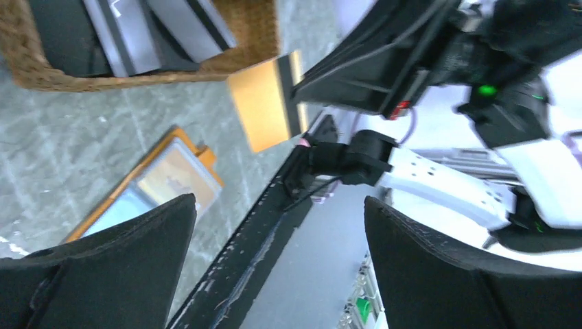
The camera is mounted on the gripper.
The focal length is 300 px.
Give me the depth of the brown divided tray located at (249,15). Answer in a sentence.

The brown divided tray sits about 382 mm away.

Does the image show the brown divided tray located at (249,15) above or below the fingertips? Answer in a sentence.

In the image, the brown divided tray located at (249,15) is above the fingertips.

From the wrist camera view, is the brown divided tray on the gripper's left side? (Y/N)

Y

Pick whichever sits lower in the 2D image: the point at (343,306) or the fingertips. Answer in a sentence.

In the 2D image, the point at (343,306) appears lower than the fingertips.

